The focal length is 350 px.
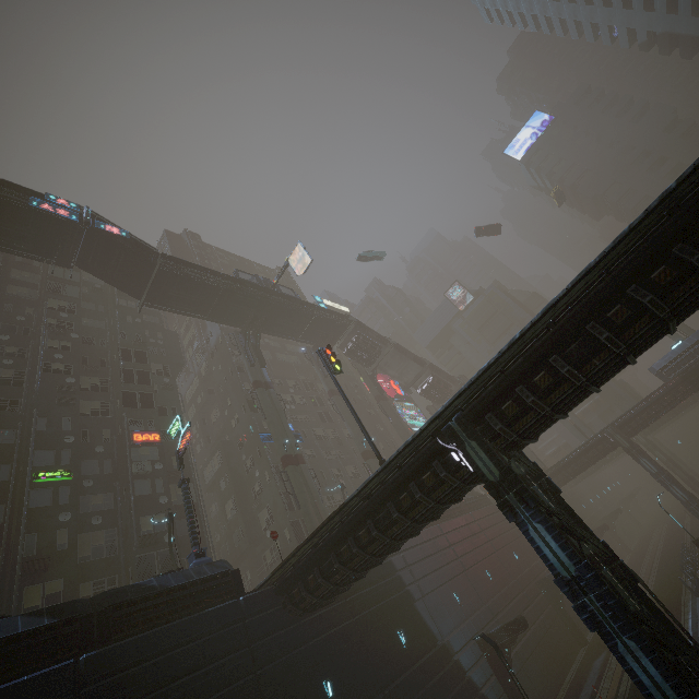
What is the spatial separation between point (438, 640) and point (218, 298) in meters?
32.7

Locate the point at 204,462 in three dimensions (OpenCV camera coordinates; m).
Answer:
(-18.66, 14.57, 45.06)

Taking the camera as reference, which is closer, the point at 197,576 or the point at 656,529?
the point at 197,576

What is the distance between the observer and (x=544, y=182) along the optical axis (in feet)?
254

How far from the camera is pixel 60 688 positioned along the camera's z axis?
11.2m

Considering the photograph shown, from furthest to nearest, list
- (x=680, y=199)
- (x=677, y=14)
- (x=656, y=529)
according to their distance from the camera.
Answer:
(x=656, y=529) > (x=677, y=14) > (x=680, y=199)

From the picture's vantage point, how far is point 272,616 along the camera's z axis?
1636 cm

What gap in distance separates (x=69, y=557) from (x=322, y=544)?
17.5m

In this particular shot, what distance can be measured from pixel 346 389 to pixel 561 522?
4877cm

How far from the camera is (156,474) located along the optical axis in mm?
28344

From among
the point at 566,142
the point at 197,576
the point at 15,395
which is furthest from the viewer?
the point at 566,142

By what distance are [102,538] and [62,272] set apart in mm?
30184

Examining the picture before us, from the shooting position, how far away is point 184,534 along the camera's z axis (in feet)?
91.1

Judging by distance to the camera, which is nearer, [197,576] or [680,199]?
[680,199]

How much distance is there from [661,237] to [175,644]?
21224mm

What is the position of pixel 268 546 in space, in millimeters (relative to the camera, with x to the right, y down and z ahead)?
(-7974, 19319, 34250)

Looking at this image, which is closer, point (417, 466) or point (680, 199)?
point (680, 199)

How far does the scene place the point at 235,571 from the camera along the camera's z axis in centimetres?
1727

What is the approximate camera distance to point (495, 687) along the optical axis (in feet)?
67.6

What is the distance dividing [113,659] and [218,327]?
40307mm

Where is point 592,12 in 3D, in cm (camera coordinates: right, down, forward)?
(3546, -4917, 5100)

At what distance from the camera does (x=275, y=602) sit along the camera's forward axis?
16.9 m

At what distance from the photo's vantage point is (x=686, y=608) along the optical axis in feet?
76.1
